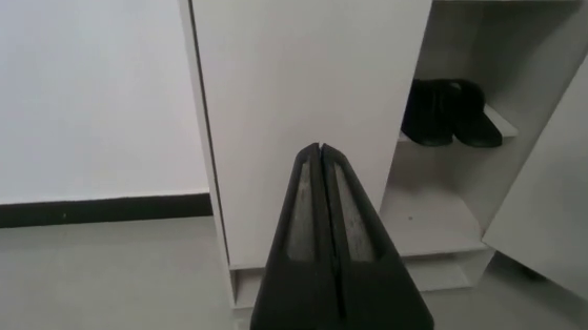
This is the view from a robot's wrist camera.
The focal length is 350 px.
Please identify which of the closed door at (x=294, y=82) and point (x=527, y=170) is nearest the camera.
the closed door at (x=294, y=82)
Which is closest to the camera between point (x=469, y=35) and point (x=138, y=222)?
point (x=469, y=35)
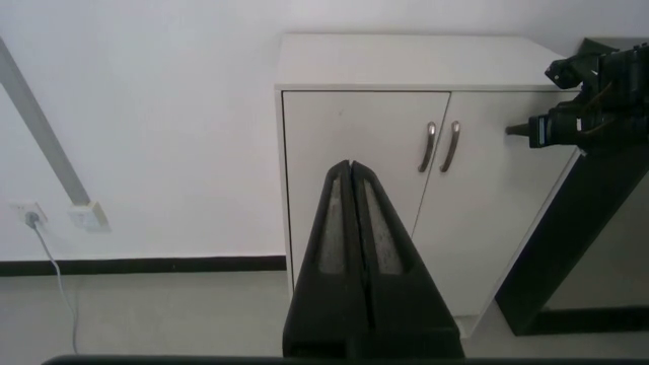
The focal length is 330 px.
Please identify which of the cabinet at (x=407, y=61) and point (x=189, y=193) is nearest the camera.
the cabinet at (x=407, y=61)
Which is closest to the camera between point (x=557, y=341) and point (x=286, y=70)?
point (x=286, y=70)
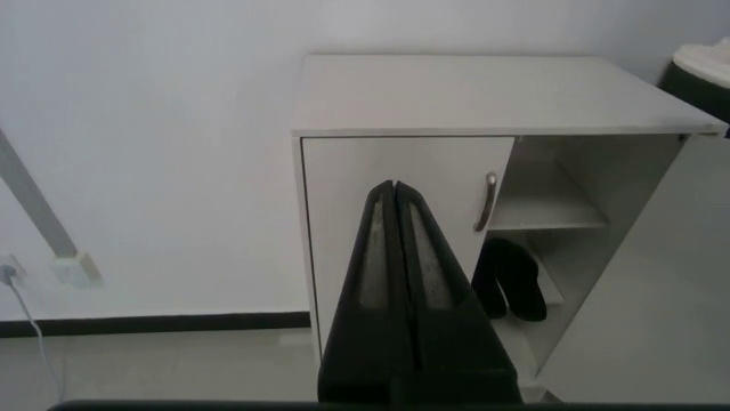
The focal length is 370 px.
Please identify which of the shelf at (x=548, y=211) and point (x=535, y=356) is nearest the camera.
the shelf at (x=548, y=211)
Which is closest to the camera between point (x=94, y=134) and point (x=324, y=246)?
point (x=324, y=246)
